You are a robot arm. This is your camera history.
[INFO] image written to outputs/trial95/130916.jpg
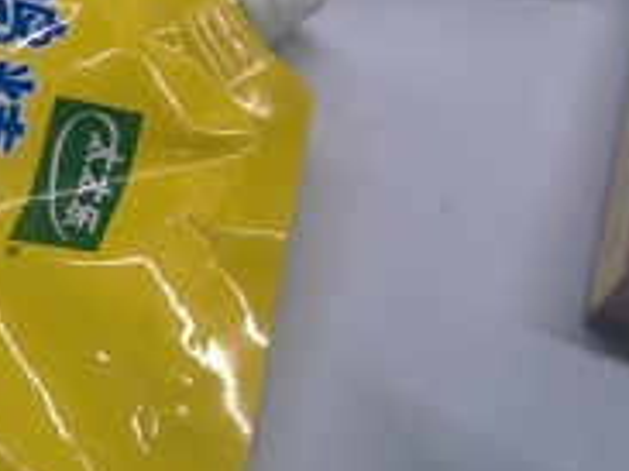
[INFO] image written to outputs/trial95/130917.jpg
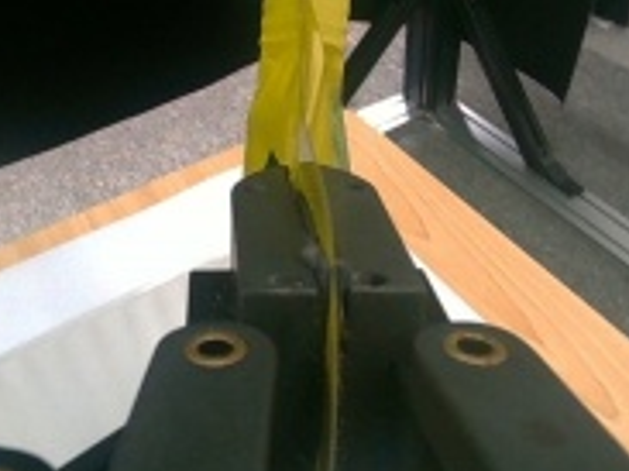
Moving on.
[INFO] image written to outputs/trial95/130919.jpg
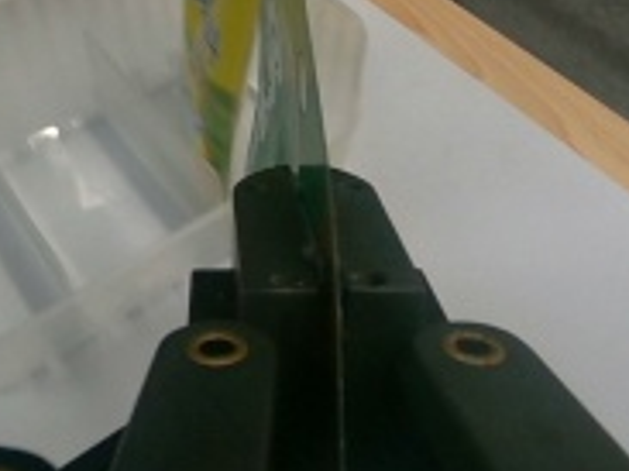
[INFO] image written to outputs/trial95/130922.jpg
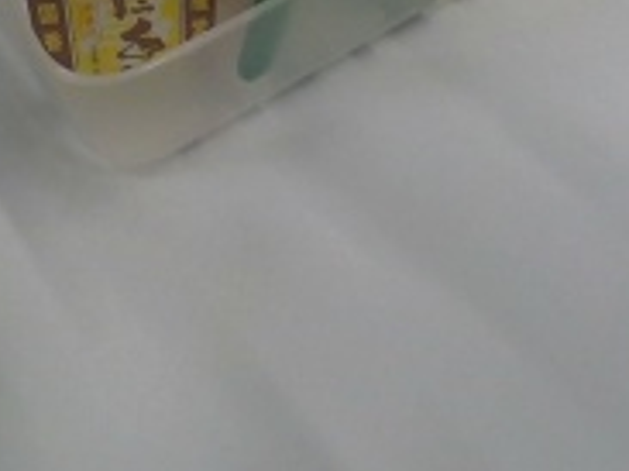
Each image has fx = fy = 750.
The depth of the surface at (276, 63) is 0.243 m.
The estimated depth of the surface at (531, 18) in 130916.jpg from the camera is 0.194 m.
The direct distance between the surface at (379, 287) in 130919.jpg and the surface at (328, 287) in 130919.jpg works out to 0.005 m.
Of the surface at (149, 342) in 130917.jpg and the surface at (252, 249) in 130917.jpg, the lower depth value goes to the surface at (252, 249) in 130917.jpg.
